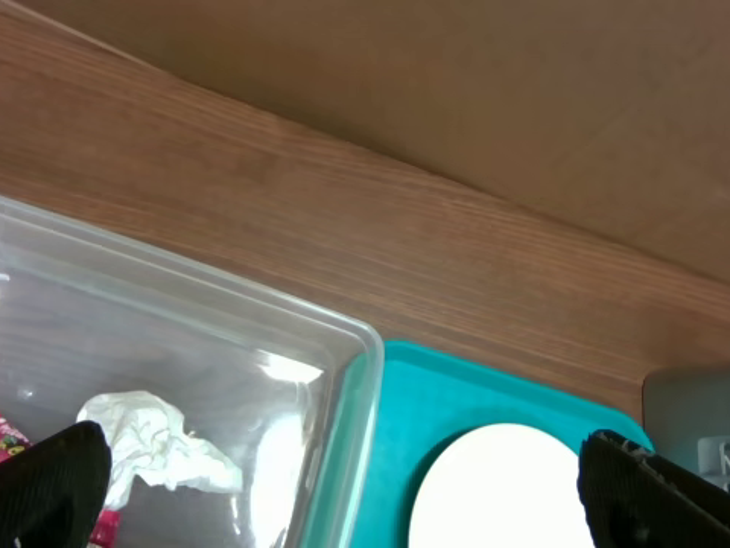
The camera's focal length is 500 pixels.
How far sideways must you move the gripper to be aligned with the white plate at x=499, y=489?
Options: right: 128 mm | left: 128 mm
Answer: right: 128 mm
State the lateral offset of the white tissue with respect to the gripper tips.
Options: left: 120 mm | right: 120 mm
Answer: left: 120 mm
What's the horizontal offset of the teal tray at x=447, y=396 from the tool tip in this view?
Options: right: 88 mm | left: 88 mm
Answer: right: 88 mm
